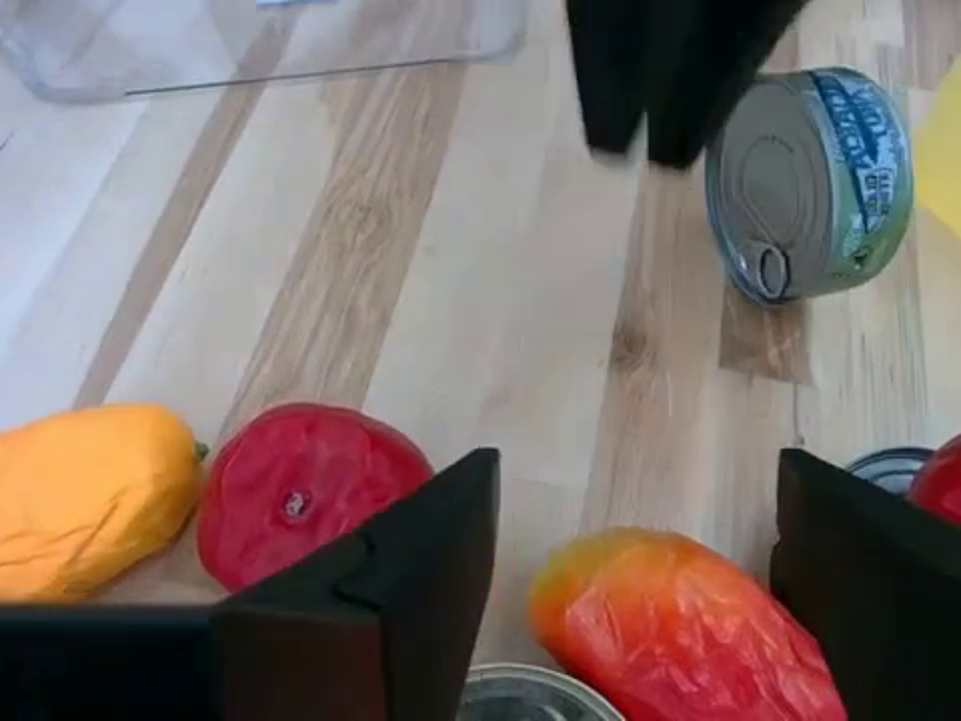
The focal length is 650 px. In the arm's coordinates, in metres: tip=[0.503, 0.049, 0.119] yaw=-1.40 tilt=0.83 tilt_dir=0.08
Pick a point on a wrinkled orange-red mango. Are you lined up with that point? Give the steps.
Wrinkled orange-red mango: pixel (675, 625)
Where the gripper would land if lowered vertically: (588, 563)
Offset right in the picture ≈ 0.022 m
Offset up in the picture ≈ -0.017 m
Picture right, in the arm's axes = (cos(yaw), sin(yaw)) = (cos(-1.40), sin(-1.40)) = (0.170, -0.985)
Picture up, in the arm's axes = (-sin(yaw), cos(yaw)) = (0.985, 0.170)
Move = offset right · picture right + offset up · picture up = 0.022 · (0.170, -0.985) + (-0.017) · (0.985, 0.170) = (-0.013, -0.025) m
New position = tip + move = (0.503, 0.049) + (-0.013, -0.025) = (0.490, 0.024) m
Distance to move = √((-0.013)² + (-0.025)²) = 0.028 m
Lined up (within 0.02 m)? 0.028 ≥ 0.02, so no
